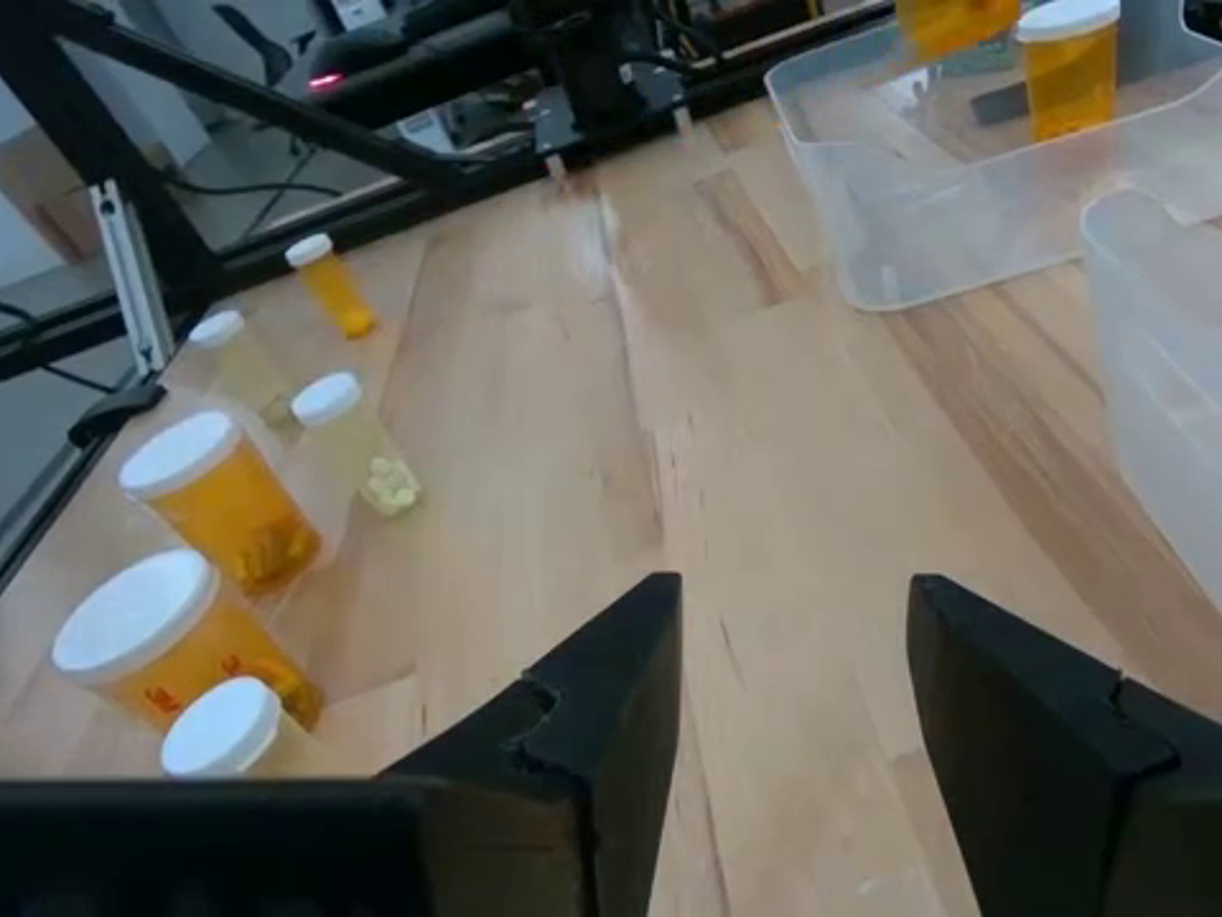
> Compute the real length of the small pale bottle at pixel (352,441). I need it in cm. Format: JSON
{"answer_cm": 6.5}
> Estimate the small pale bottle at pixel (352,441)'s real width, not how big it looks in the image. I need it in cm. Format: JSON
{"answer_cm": 2.7}
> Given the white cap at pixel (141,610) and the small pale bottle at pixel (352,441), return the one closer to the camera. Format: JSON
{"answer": "white cap"}
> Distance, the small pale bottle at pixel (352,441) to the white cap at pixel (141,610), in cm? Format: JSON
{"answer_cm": 11.0}
